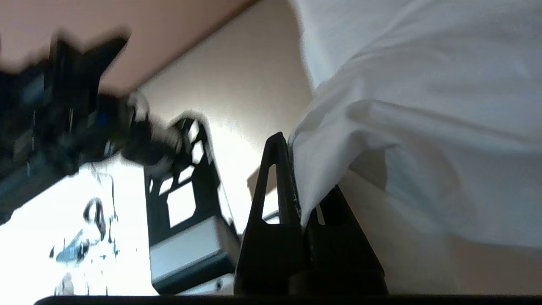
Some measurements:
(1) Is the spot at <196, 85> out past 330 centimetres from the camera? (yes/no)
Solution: no
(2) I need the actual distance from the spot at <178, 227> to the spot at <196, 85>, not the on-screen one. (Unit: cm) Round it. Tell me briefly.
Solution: The real-world distance between the spot at <178, 227> and the spot at <196, 85> is approximately 140 centimetres.
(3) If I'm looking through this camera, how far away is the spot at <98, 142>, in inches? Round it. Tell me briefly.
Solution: Looking through the camera, the spot at <98, 142> is about 16 inches away.
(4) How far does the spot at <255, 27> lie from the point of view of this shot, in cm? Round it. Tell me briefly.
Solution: The z-distance from the camera to the spot at <255, 27> is 155 centimetres.
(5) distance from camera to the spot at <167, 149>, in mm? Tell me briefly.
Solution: From the lens, the spot at <167, 149> is about 487 millimetres away.
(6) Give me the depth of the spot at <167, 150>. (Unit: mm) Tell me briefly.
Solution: In this image, the depth of the spot at <167, 150> is roughly 488 millimetres.
